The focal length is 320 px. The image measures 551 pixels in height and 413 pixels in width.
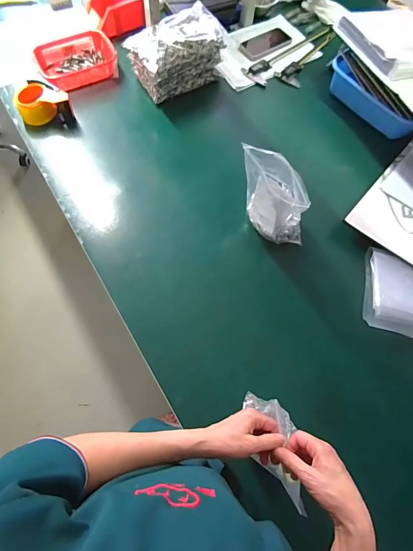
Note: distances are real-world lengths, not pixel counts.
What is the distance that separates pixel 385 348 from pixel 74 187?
2.526 ft

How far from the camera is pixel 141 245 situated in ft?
2.334

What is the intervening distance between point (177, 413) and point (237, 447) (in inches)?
7.75

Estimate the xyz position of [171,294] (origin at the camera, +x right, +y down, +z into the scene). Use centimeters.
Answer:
(-8.0, 4.1, 66.8)

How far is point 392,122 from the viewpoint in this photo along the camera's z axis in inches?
35.23

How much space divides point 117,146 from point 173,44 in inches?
11.32

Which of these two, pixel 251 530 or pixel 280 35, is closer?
pixel 251 530

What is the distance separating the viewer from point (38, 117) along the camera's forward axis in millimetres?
820

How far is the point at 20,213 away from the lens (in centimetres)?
170.5

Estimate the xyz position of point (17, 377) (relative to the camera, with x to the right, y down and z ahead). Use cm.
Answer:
(-87.4, 46.9, 135.9)

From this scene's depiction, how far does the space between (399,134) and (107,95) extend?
2.633 feet

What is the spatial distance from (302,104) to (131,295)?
774 millimetres

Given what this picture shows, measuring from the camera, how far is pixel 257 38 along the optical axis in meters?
1.095

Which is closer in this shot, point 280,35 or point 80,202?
point 80,202

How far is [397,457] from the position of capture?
2.001 feet

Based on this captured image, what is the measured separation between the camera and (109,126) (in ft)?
2.875

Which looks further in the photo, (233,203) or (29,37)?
(29,37)

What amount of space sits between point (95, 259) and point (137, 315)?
0.168 metres

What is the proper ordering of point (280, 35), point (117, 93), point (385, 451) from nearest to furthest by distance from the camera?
point (385, 451), point (117, 93), point (280, 35)

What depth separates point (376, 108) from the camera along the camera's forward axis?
2.987 feet

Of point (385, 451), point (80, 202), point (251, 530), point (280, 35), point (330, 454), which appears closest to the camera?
point (251, 530)

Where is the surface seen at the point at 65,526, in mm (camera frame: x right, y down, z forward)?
(-85, 151, 177)

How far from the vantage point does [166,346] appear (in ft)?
2.024
